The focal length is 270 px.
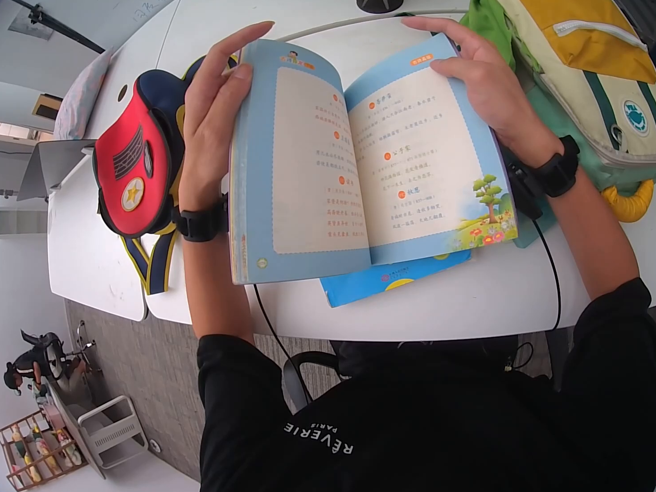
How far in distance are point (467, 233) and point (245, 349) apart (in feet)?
0.98

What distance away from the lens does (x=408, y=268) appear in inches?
11.69

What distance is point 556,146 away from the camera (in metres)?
0.15

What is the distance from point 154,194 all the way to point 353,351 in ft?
1.53

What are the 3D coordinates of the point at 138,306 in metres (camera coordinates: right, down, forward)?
(-0.445, 0.139, 0.517)

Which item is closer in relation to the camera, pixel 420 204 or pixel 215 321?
pixel 420 204

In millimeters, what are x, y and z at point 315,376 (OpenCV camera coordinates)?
(-64, 624, 1209)

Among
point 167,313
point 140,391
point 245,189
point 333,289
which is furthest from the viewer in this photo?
point 140,391

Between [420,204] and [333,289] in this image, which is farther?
[333,289]

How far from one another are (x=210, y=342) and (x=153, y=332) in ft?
6.12

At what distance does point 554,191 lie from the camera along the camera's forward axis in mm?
178

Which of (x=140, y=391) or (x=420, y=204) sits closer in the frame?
(x=420, y=204)

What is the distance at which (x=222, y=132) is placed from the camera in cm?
18.1

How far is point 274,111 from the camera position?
19.3cm

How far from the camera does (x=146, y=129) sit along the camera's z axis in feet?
1.10

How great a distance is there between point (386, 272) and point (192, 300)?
0.774 ft

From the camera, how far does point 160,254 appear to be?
43.3cm

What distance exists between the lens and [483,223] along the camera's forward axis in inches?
8.50

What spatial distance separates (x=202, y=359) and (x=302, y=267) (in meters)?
0.21

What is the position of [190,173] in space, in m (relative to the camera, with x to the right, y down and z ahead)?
(-0.119, -0.062, 0.208)

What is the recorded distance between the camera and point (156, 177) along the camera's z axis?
1.160 feet

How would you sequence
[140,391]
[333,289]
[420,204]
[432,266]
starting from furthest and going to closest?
1. [140,391]
2. [333,289]
3. [432,266]
4. [420,204]

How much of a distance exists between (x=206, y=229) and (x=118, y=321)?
2.57 meters
